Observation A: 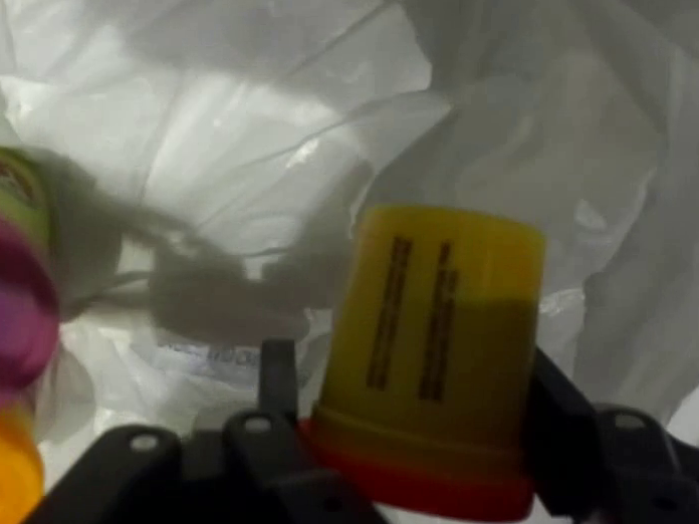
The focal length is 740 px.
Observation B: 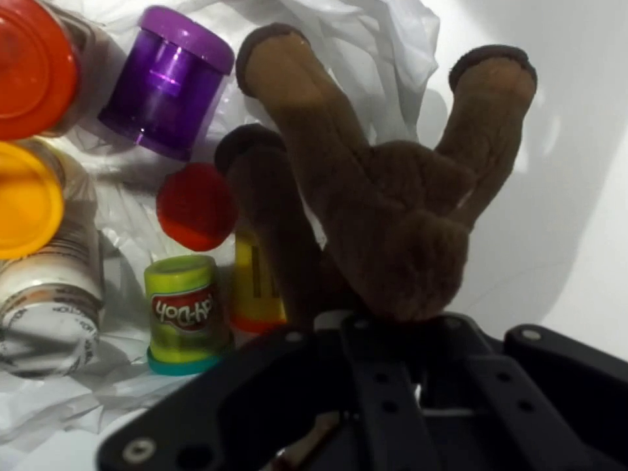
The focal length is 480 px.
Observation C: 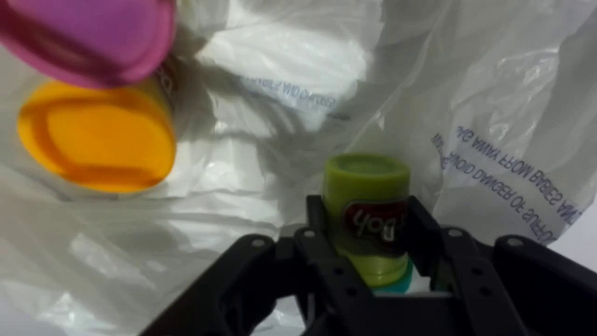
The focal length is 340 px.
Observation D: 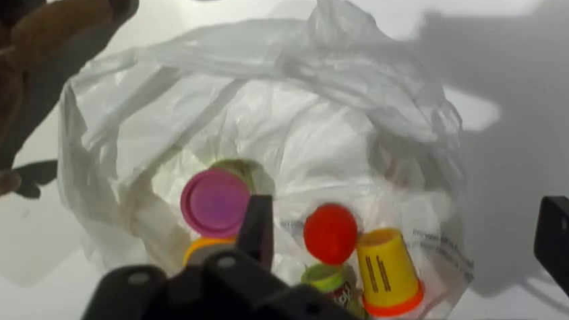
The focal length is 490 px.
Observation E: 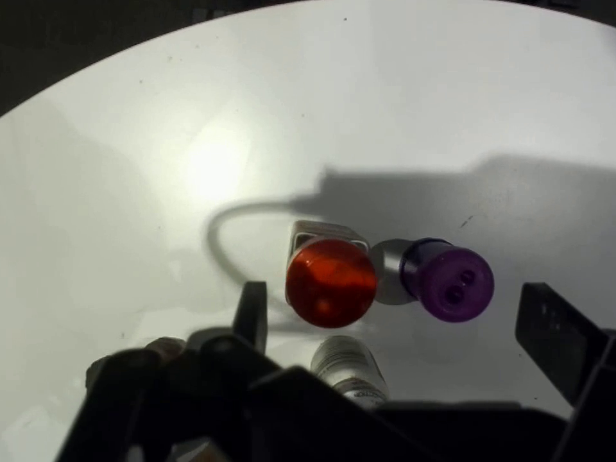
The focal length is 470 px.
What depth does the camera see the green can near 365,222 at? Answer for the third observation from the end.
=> ~14.0 centimeters
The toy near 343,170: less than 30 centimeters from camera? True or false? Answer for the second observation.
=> true
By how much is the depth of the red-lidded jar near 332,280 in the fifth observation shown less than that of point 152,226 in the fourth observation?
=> 19.1 centimeters
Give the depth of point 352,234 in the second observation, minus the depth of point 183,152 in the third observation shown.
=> -6.1 centimeters
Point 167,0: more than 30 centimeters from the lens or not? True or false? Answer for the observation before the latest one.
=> true
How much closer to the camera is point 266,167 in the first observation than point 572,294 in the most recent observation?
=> 14.6 centimeters
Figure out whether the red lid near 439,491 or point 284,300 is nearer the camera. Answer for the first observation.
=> the red lid near 439,491
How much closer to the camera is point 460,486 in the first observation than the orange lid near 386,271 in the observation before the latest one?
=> 25.1 centimeters
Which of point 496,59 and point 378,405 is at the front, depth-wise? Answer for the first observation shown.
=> point 378,405
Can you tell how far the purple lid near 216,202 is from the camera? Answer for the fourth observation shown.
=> ~36.1 centimeters
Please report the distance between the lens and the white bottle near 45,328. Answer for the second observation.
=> ~18.7 centimeters
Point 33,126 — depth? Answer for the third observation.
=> ~11.8 centimeters
